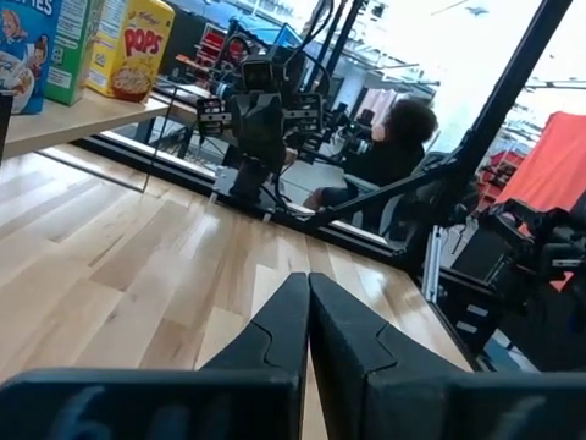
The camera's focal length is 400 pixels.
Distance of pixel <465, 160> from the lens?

76.0 centimetres

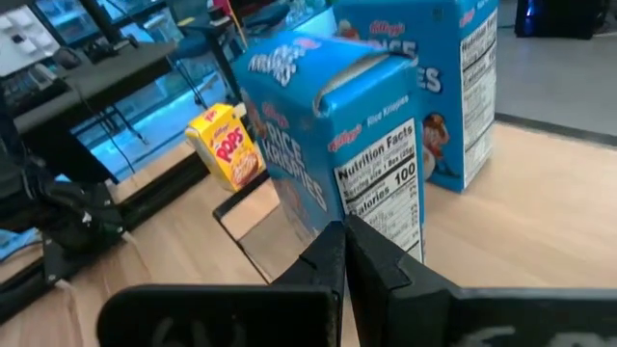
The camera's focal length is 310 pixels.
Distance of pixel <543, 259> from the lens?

15.6 centimetres

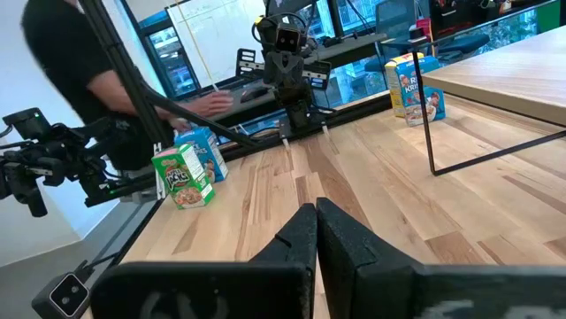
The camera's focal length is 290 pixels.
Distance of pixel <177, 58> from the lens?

345.6 centimetres

